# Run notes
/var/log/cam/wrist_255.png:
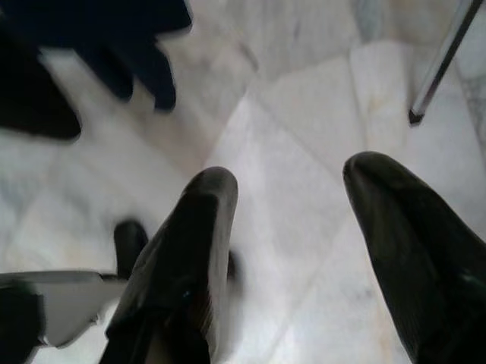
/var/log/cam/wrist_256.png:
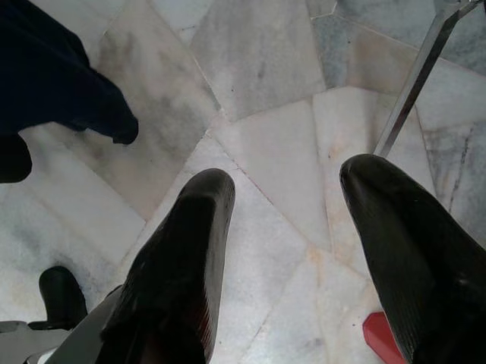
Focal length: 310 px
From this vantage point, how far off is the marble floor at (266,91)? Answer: Depth: 26.0 inches.
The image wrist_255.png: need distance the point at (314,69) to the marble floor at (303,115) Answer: Close to 4.2 inches.
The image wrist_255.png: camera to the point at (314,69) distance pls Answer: Somewhere near 26.6 inches.
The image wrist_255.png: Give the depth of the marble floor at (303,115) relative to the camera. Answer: 26.2 inches or so.
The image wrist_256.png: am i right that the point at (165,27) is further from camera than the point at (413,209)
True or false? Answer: true
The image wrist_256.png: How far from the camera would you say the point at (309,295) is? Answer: The point at (309,295) sits about 25.0 inches away.
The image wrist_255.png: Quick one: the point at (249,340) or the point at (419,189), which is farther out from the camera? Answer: That's the point at (249,340).
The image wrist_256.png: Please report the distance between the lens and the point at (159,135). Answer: That's 25.3 inches.
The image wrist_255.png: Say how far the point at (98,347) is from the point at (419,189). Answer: 28.5 inches or so.
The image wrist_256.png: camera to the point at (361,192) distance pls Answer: The camera is 3.4 inches from the point at (361,192).
